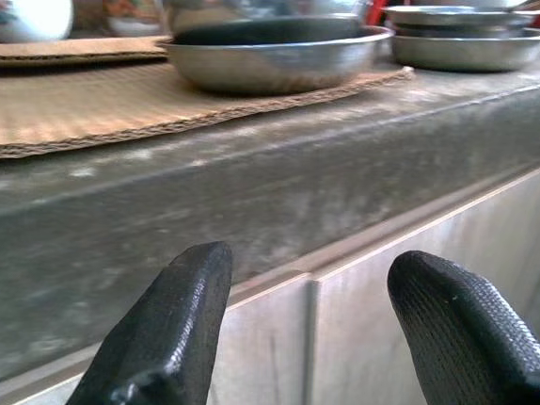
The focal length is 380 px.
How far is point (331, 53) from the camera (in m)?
0.21
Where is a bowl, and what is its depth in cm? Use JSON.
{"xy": [246, 58], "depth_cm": 20.0}
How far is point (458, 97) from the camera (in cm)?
26.3
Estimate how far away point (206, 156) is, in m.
0.17
